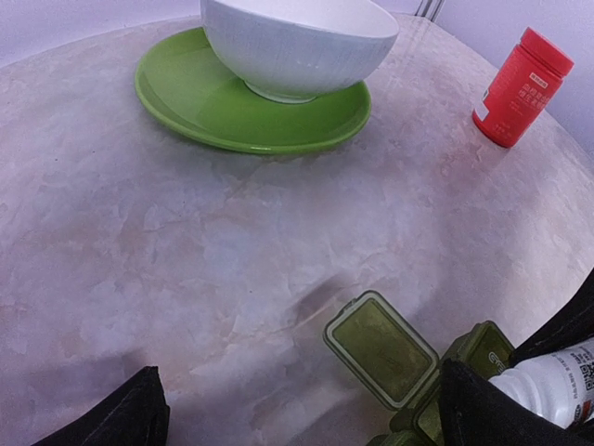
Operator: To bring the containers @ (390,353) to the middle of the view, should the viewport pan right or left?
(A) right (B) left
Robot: A
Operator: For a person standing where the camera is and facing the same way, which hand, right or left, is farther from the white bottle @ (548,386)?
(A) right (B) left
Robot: B
